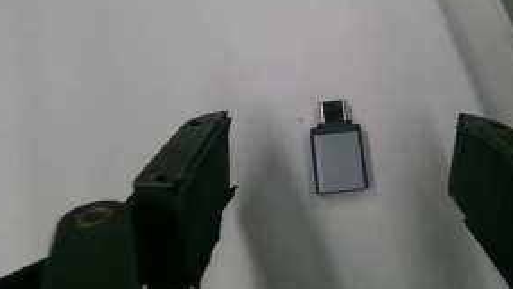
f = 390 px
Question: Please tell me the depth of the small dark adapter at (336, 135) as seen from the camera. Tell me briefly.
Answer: In this image, the depth of the small dark adapter at (336, 135) is roughly 109 mm.

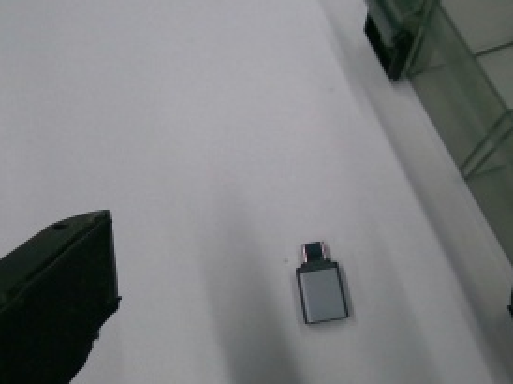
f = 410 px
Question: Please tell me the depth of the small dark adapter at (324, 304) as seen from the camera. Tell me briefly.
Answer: In this image, the depth of the small dark adapter at (324, 304) is roughly 132 mm.

